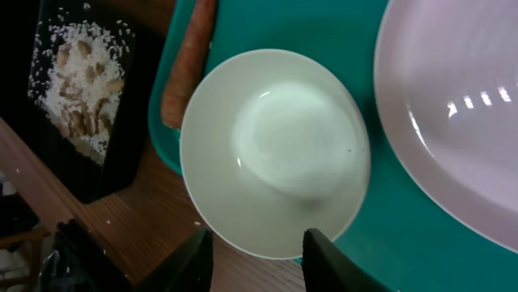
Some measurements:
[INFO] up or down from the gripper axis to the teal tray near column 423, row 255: down
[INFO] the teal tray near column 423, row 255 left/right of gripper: right
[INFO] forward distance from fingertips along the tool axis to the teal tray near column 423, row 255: 44 mm
